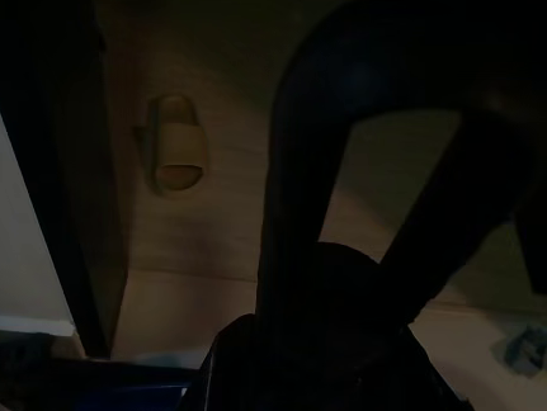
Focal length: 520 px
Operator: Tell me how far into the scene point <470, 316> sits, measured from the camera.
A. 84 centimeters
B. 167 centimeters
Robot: A. 84 centimeters
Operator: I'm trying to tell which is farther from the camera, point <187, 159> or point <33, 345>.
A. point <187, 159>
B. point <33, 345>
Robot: A. point <187, 159>
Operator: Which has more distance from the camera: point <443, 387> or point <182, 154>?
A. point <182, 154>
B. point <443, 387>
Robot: A. point <182, 154>
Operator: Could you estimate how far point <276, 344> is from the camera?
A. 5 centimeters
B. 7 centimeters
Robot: B. 7 centimeters
